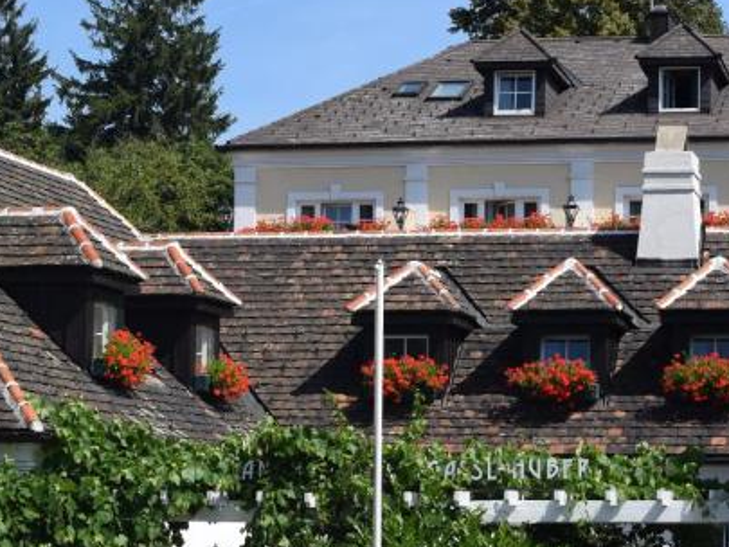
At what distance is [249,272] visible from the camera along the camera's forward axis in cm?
3116

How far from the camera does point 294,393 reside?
2873cm

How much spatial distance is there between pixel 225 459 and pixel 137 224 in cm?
4289

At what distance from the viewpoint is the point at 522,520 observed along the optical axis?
22.2 m

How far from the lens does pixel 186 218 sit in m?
68.5

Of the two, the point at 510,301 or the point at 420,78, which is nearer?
the point at 510,301

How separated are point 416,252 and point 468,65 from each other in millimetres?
23259

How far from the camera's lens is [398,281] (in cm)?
2789

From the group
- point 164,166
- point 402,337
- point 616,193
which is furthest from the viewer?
point 164,166

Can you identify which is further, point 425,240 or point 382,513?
point 425,240

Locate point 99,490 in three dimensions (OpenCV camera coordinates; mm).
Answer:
(-2892, 2386, 22347)

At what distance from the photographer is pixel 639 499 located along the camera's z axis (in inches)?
864

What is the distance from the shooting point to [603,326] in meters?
26.6

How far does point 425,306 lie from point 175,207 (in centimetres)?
4232

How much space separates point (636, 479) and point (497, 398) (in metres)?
5.14

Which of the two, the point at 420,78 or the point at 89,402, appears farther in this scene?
the point at 420,78

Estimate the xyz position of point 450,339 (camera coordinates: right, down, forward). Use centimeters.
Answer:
(120, 91, 2793)

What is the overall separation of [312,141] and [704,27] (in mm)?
26702

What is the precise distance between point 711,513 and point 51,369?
8162 mm

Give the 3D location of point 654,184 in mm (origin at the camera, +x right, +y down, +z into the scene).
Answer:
(4277, -1327, 29527)

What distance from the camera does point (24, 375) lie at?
23.5 metres

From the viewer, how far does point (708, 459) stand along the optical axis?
24.9 m

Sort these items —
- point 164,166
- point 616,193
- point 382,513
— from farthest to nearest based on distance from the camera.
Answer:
point 164,166 → point 616,193 → point 382,513
